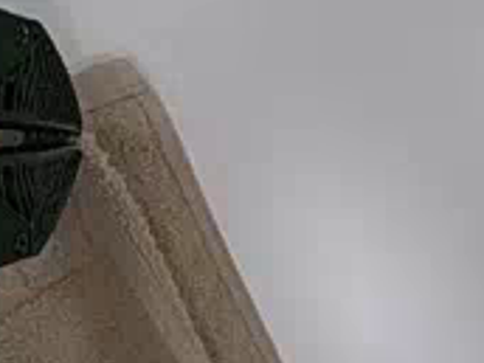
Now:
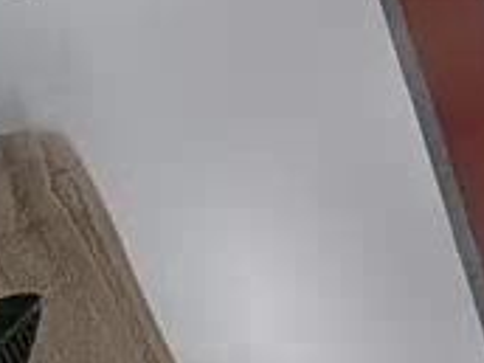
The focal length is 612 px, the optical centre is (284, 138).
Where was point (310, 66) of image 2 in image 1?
[432, 68]
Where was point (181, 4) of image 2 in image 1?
[301, 7]
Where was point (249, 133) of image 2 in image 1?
[364, 140]
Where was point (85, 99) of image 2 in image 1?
[203, 107]
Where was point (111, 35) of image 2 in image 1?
[230, 41]
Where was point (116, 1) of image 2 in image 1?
[236, 6]
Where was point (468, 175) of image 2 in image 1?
out of view
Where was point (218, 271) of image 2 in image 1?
[325, 281]
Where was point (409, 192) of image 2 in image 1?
out of view
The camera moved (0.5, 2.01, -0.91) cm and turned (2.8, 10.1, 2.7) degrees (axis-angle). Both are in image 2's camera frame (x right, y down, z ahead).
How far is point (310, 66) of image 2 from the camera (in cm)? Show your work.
In image 1: (432, 68)
Lens distortion: small
With the camera's turn undone = (432, 68) rotated by (-2.8, -10.1, -2.7) degrees = (318, 95)
Parallax in y = 95 − 66 = 29 px
Pixels from centre = 95 − 138 = -43 px
Depth = (focal length × move down − pixels from centre × move ahead) / parallax = (612 × 2.01 − (-43) × (-0.91)) / 29 = (1230.12 − 39.13) / 29 = 1190.99 / 29 = 41.1 cm
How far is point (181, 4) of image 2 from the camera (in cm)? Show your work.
In image 1: (301, 7)
Lens distortion: small
With the camera's turn undone = (301, 7) rotated by (-2.8, -10.1, -2.7) degrees = (187, 39)
Parallax in y = 39 − 4 = 35 px
Pixels from centre = 39 − 138 = -99 px
Depth = (focal length × move down − pixels from centre × move ahead) / parallax = (612 × 2.01 − (-99) × (-0.91)) / 35 = (1230.12 − 90.09) / 35 = 1140.03 / 35 = 32.6 cm
